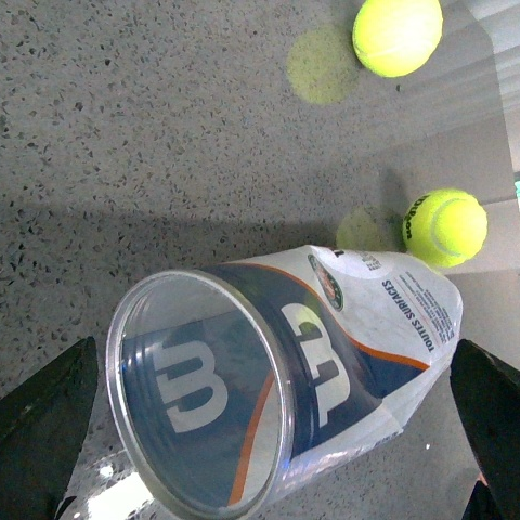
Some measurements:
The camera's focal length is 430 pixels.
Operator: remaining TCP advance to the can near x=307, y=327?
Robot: 0.030 metres.
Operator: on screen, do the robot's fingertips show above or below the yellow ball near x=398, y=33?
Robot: Below.
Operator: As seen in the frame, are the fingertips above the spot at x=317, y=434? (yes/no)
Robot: Yes.
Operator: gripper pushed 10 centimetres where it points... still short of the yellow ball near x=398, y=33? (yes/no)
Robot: Yes.
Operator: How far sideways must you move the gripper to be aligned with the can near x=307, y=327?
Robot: 0.015 metres right.
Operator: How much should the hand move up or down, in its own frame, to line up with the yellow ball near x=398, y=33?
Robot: 0.060 metres up.
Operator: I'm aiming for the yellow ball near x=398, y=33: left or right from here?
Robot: Right.
